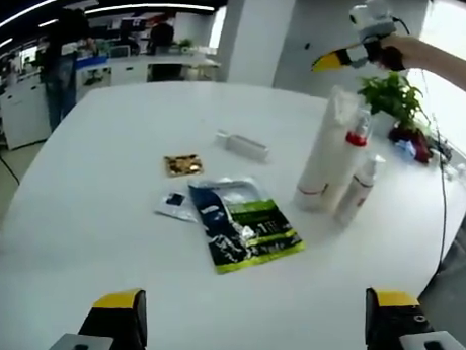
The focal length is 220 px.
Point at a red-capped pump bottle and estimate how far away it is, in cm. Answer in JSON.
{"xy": [350, 158], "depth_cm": 28.0}
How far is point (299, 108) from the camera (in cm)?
88.0
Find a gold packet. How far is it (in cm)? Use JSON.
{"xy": [182, 164], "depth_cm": 35.5}
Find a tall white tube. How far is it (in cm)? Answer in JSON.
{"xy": [328, 143], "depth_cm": 25.7}
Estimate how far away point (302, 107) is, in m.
0.903
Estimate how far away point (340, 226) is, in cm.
31.3
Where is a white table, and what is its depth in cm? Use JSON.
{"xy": [107, 255], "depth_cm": 19.7}
